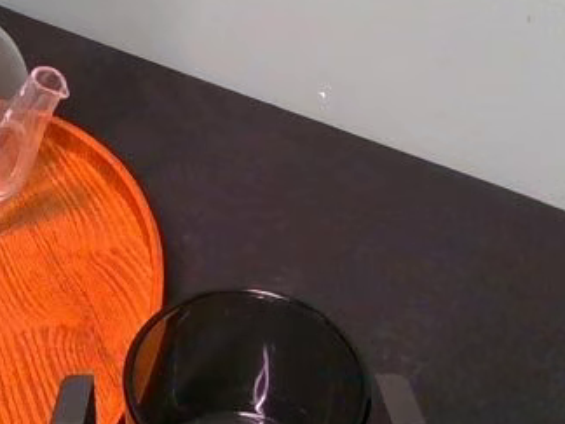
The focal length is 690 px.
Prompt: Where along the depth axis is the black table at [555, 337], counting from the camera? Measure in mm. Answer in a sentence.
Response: Its depth is about 288 mm.

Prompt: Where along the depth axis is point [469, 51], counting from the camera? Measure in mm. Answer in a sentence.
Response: Its depth is about 360 mm.

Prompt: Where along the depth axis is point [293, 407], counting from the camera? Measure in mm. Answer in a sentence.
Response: Its depth is about 228 mm.

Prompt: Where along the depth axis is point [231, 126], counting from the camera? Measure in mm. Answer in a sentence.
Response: Its depth is about 407 mm.

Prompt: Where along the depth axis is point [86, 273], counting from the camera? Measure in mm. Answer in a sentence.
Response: Its depth is about 288 mm.

